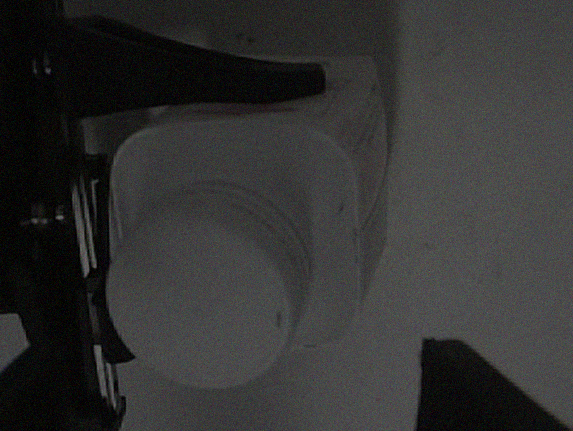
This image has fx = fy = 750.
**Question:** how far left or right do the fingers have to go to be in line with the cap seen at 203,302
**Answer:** left by 0.7 cm

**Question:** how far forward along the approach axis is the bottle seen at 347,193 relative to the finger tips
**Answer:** 5.5 cm

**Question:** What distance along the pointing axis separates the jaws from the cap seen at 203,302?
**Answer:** 3.2 cm

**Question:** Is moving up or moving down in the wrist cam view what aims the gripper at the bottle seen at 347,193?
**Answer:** up

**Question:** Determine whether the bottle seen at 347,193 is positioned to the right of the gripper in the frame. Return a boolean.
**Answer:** true

